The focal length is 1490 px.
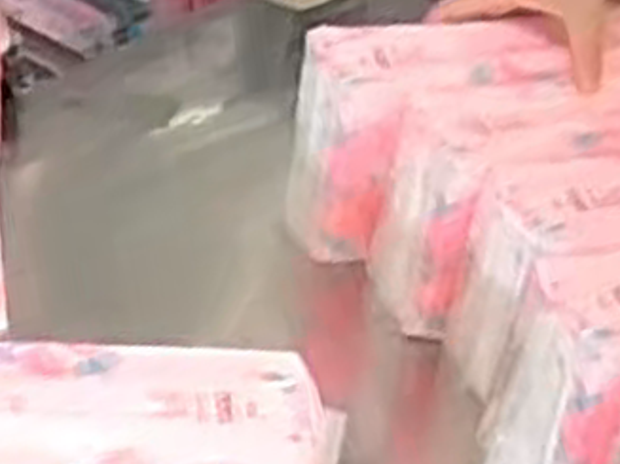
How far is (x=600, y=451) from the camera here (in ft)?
2.463

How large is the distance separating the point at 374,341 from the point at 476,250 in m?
0.143

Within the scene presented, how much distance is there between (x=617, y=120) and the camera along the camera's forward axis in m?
0.943

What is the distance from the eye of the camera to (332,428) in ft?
2.180

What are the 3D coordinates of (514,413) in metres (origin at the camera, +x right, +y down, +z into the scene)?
(0.110, 0.098, 0.807)

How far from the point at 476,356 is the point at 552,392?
106mm

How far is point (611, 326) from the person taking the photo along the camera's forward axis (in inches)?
29.28

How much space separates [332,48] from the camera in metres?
0.957

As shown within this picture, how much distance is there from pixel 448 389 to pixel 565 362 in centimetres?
17.0

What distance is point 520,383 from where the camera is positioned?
79.4cm

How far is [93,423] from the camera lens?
0.646m

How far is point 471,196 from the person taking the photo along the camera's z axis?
85.3cm

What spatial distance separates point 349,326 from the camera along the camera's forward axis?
99.0 centimetres

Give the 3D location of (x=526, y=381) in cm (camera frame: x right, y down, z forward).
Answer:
(11.3, 7.9, 78.7)

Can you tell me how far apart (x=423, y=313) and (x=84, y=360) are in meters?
0.291

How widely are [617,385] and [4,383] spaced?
29.5 cm

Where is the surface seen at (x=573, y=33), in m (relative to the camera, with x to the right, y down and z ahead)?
(0.169, -0.128, 0.978)
